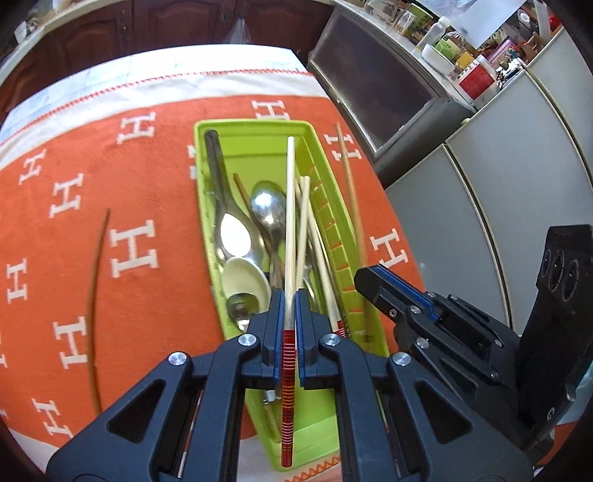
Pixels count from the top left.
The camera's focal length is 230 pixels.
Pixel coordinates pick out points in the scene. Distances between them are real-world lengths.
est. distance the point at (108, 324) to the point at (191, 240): 11.1cm
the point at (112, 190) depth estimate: 17.3cm
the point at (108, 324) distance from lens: 13.5cm
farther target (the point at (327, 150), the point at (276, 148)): The point at (327, 150)
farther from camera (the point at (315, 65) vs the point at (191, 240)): The point at (315, 65)
